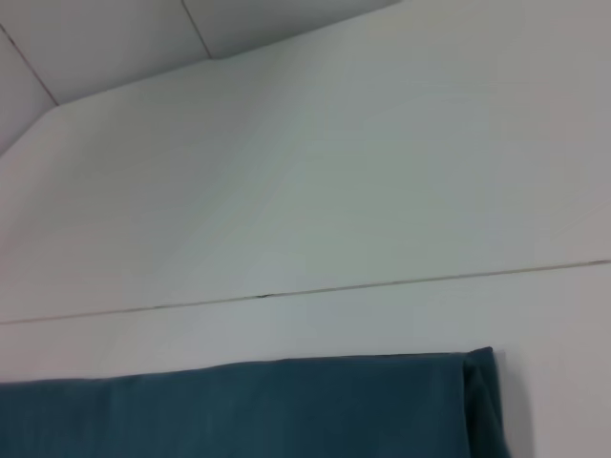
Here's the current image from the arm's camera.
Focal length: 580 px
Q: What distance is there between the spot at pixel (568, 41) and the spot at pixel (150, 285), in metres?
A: 0.49 m
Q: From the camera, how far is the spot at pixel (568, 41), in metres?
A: 0.60 m
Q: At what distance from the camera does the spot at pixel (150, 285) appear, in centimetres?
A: 56 cm
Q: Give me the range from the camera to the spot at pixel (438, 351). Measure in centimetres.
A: 37 cm
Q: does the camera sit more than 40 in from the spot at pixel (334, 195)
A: no
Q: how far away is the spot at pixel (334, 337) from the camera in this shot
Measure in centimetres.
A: 42 cm
